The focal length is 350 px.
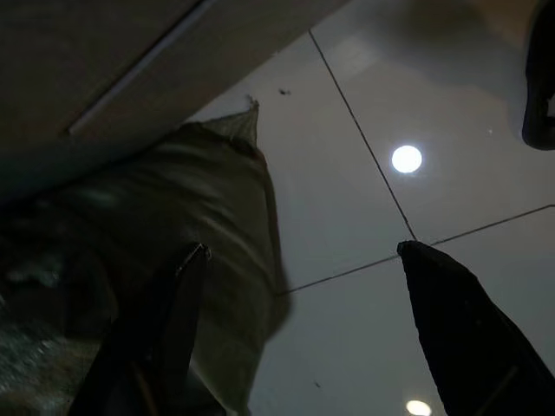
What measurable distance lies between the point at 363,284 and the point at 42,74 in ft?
1.995

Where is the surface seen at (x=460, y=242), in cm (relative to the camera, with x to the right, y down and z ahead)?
(31.6, 6.5, 60.5)

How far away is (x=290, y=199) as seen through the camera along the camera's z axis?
0.680 meters

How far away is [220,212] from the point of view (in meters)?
0.567

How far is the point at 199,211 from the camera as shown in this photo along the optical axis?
1.802ft

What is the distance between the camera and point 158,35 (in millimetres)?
301

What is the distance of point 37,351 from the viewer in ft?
1.074

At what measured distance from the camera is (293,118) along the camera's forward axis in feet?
2.054

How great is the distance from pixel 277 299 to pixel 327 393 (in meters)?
0.266

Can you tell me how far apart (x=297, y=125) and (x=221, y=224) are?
224 mm

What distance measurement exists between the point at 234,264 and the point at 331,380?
43.3 centimetres

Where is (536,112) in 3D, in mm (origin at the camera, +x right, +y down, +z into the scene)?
(364, -131, 492)

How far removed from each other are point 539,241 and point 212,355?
544mm

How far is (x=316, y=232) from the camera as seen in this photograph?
68.6 centimetres

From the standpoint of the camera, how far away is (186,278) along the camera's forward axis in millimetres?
88

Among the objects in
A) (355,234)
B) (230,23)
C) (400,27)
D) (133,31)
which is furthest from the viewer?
(355,234)

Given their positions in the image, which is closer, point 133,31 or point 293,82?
point 133,31

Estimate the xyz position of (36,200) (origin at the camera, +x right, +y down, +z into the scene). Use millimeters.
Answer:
(-367, -6, 530)

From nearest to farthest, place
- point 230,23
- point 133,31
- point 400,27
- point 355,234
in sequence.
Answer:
1. point 133,31
2. point 230,23
3. point 400,27
4. point 355,234

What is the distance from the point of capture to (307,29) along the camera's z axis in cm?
56.0

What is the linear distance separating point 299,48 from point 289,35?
2.20 inches

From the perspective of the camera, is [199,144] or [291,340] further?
[291,340]
